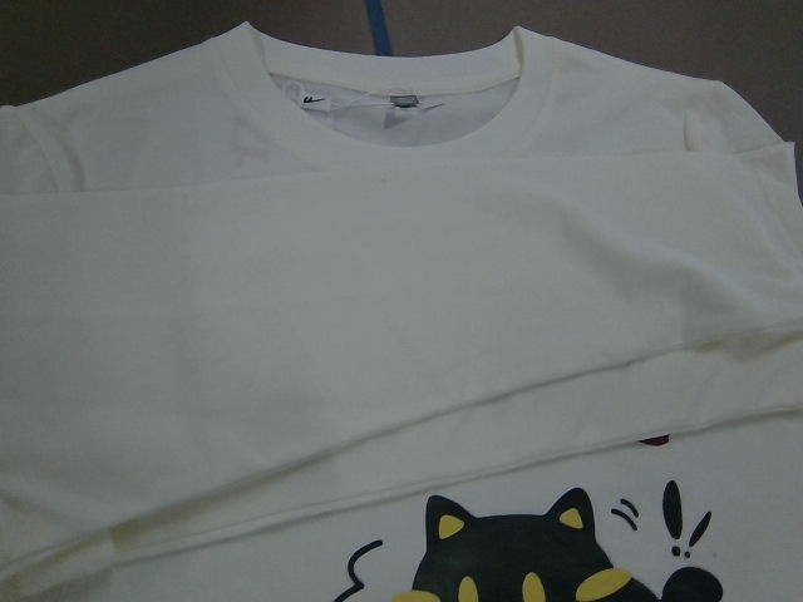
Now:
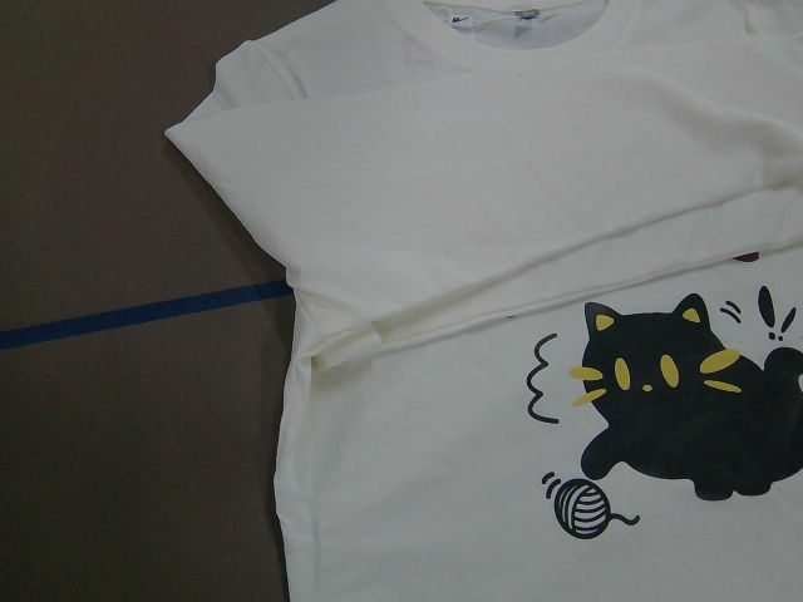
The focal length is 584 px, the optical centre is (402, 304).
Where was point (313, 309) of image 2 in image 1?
[16, 506]
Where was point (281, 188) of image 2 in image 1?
[12, 320]
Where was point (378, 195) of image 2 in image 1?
[151, 335]
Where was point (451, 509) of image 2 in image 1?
out of view
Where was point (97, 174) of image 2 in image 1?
out of view
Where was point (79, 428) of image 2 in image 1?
out of view
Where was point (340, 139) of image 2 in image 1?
[114, 253]
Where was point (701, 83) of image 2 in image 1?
[616, 204]
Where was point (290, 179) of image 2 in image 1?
[28, 308]
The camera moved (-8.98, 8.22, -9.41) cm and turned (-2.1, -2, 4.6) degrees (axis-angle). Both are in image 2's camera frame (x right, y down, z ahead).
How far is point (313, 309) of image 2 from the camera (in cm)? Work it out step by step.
Match in image 1: (16, 506)
Lens distortion: small
With the camera's turn undone = (16, 506) rotated by (2.1, 2, -4.6) degrees = (65, 507)
Shift in x = 65 - 313 = -248 px
Pixels from centre = 65 - 402 = -337 px
Depth = (focal length * move right - pixels from centre * move ahead) / shift = (584 * (-8.98) - (-337) * (-9.41)) / (-248) = (-5244.32 - 3171.17) / (-248) = -8415.49 / (-248) = 33.9 cm
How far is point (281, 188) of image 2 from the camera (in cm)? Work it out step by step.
Match in image 1: (12, 320)
Lens distortion: small
With the camera's turn undone = (12, 320) rotated by (2.1, 2, -4.6) degrees = (43, 328)
Shift in x = 43 - 281 = -238 px
Pixels from centre = 43 - 402 = -359 px
Depth = (focal length * move right - pixels from centre * move ahead) / shift = (584 * (-8.98) - (-359) * (-9.41)) / (-238) = (-5244.32 - 3378.19) / (-238) = -8622.51 / (-238) = 36.2 cm
